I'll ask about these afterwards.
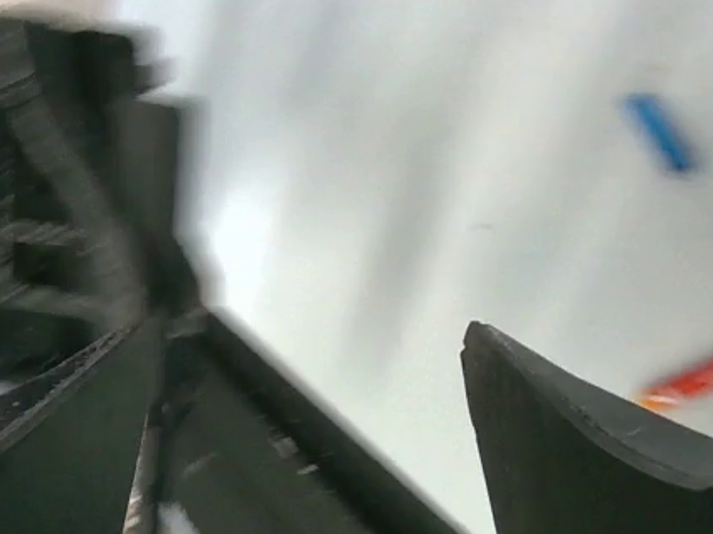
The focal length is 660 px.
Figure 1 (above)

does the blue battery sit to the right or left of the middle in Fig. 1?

right

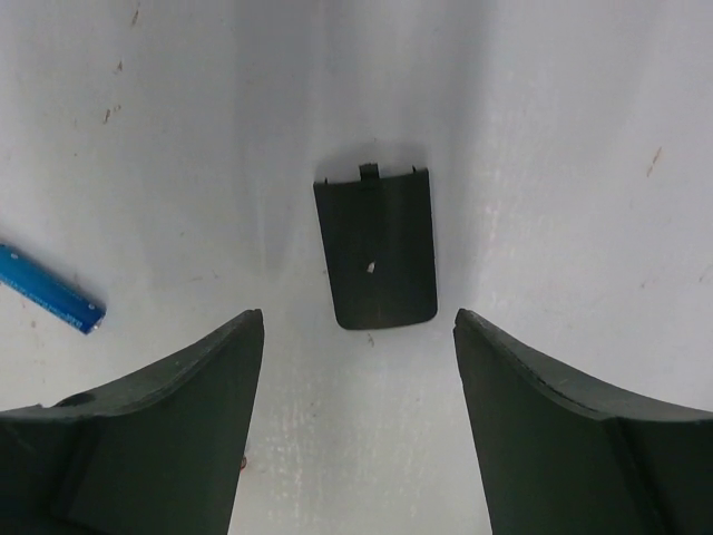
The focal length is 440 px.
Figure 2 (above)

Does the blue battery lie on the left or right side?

left

